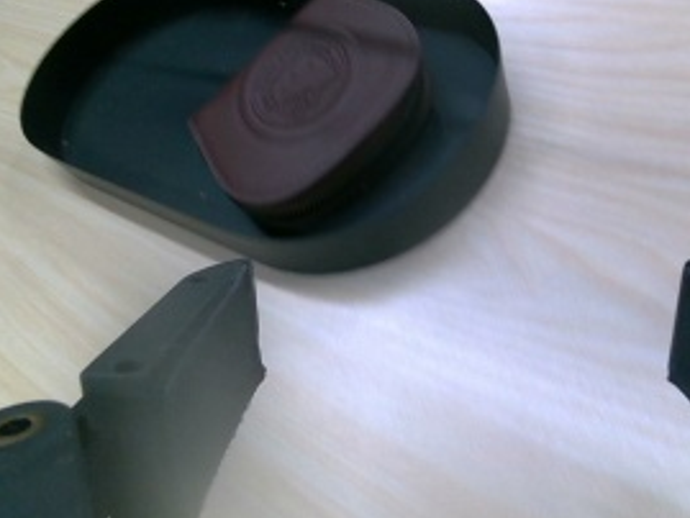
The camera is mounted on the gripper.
1. what depth is the black oval tray at (126,114) at
Along the camera's viewing axis, the black oval tray at (126,114) is 35.1 cm out.
2. If I drew a straight line from the point at (265,62) to the black oval tray at (126,114), how long would it be?
The 3D distance between the point at (265,62) and the black oval tray at (126,114) comes to 13.0 cm.
3. How far away from the viewer does the point at (193,24) sit?
The camera depth at the point at (193,24) is 37.1 cm.
4. How far is the brown leather pouch at (311,91) from me, looking through this camera?
The distance from the camera to the brown leather pouch at (311,91) is 24.2 cm.
5. What is the distance between the camera and the point at (396,516)?
The distance from the camera to the point at (396,516) is 17.8 cm.
6. Report the depth value at the point at (262,250).
The photo places the point at (262,250) at a depth of 22.9 cm.
7. Looking at this photo, is the point at (296,160) or the point at (119,155) farther from where the picture was taken?
In terms of distance to the camera, between the point at (296,160) and the point at (119,155) the larger belongs to the point at (119,155).
